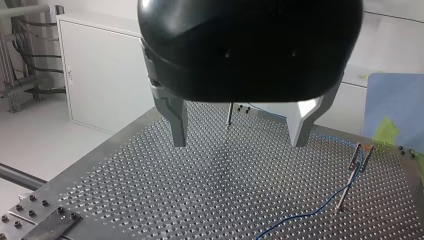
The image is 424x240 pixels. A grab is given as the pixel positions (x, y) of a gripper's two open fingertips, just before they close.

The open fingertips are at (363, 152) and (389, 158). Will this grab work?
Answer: No

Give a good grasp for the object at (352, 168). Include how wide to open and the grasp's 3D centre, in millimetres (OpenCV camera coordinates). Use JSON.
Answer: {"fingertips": [[343, 154], [377, 162]], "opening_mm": 66, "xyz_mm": [295, 59, 622]}

